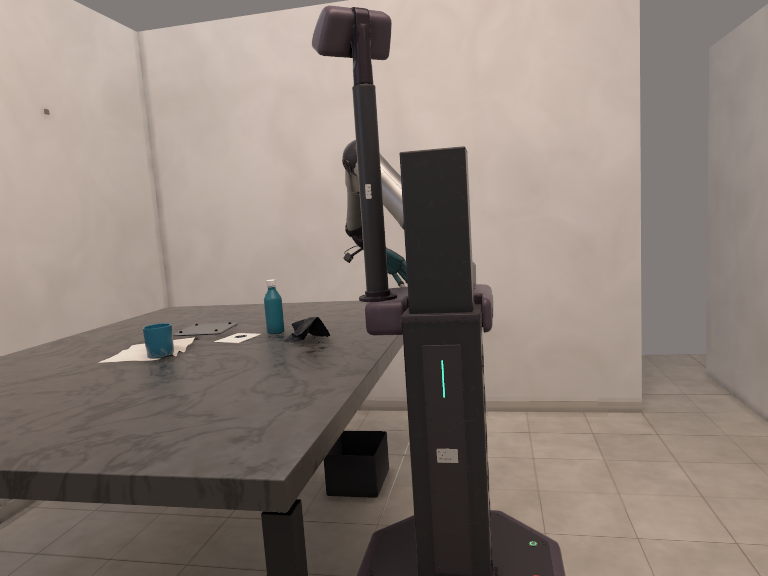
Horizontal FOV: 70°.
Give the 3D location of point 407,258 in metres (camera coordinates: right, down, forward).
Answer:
(0.050, -0.063, 1.178)

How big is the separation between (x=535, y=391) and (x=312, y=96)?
6.767 feet

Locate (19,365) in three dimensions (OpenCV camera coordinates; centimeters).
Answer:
(-108.5, 23.1, 163.6)

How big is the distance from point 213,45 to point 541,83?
72.69 inches

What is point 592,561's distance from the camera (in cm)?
174.9

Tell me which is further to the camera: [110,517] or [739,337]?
[739,337]

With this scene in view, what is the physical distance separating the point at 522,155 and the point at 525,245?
475 mm

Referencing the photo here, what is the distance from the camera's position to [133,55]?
318.8 centimetres

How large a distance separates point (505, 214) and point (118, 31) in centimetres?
237.6

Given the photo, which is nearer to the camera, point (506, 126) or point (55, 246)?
point (55, 246)

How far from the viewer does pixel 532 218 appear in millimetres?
2931

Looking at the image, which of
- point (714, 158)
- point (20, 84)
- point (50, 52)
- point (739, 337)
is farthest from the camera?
point (714, 158)

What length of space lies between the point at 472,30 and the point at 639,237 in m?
1.380

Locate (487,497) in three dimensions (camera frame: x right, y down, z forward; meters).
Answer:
(0.226, 0.458, 1.201)

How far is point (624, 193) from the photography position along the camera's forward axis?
9.265 ft

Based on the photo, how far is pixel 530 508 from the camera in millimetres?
2081

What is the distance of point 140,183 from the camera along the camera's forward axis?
3.207 metres

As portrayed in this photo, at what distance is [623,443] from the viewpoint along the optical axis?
2590 mm

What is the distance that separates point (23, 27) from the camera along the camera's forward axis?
244.2cm

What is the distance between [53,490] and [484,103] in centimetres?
262.5

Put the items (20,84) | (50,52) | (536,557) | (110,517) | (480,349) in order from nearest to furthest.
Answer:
(480,349) < (536,557) < (110,517) < (20,84) < (50,52)

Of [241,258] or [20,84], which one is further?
[241,258]

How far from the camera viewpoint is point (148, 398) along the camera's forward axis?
122.7cm
